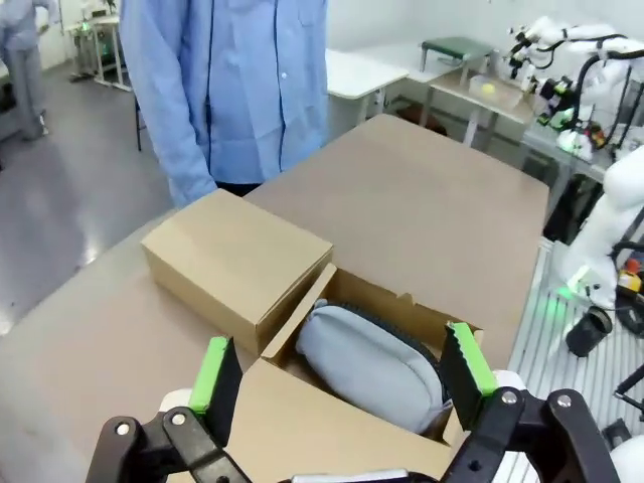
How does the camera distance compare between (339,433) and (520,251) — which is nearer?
(339,433)

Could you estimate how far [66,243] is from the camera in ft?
5.457

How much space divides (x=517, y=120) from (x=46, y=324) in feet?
7.999

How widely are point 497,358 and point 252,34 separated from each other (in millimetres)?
753

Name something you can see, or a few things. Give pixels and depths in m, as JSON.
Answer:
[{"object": "box", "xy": [403, 303], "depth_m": 0.504}, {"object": "grey pouch", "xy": [367, 365], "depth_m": 0.427}]

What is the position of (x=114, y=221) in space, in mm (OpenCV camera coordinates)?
(-1161, -139, 1811)

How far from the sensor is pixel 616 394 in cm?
50.8

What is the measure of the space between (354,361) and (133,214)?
1.825 meters

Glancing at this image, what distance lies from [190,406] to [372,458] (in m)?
0.293

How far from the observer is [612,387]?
61.5cm

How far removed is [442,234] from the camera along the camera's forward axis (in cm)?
72.8

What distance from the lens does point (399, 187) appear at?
2.733 feet

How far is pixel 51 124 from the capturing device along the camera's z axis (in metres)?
2.671

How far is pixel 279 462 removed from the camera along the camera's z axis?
0.307 m

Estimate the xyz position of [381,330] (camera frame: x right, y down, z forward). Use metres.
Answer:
(0.072, 0.102, 0.432)

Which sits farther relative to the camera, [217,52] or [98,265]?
[98,265]

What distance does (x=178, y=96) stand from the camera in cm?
62.7
